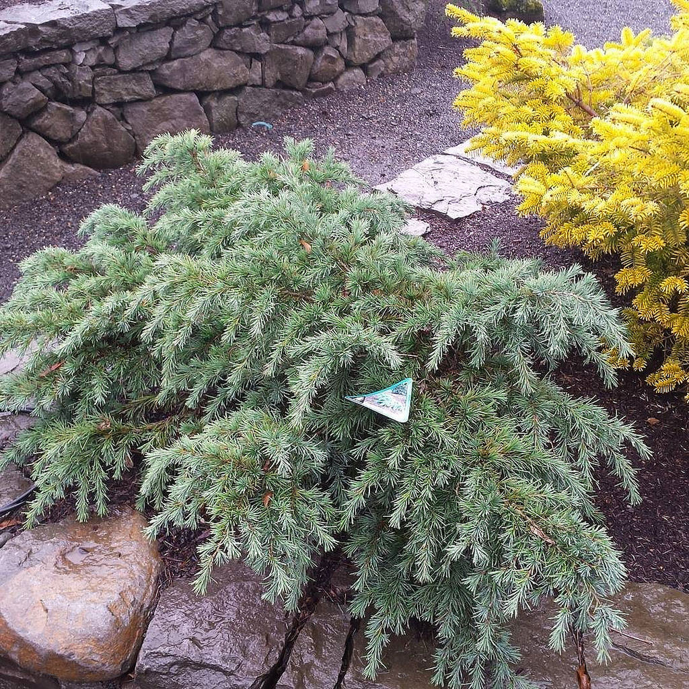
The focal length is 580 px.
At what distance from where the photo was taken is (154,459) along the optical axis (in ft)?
6.34

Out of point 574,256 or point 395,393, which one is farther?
point 574,256

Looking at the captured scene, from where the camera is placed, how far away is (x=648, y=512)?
2.28 m

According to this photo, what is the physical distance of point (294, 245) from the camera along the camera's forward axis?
1915 mm

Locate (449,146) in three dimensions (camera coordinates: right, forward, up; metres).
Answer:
(0.97, 5.36, 1.83)

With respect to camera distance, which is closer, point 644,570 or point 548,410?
point 548,410

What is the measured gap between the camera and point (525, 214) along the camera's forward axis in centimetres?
275

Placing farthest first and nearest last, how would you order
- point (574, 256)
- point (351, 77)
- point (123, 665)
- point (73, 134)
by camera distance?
point (351, 77) > point (73, 134) > point (574, 256) > point (123, 665)

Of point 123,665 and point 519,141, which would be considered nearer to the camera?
point 123,665

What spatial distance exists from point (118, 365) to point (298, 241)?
2.81ft

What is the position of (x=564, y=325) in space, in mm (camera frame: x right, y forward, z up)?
(581, 1533, 51)

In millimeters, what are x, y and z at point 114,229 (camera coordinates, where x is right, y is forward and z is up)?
(-1041, 2625, 523)

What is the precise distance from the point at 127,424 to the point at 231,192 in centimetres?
107

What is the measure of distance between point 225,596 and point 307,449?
739 mm

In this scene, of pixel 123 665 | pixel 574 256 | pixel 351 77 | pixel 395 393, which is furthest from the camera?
pixel 351 77

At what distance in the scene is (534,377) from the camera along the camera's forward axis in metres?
1.75

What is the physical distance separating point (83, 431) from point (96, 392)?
0.48 ft

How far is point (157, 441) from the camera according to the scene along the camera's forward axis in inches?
81.8

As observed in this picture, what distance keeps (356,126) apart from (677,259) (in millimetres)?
3911

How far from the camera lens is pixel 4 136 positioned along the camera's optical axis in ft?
13.7

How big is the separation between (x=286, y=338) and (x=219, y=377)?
0.38 meters

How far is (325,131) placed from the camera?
215 inches

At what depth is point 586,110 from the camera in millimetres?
2824
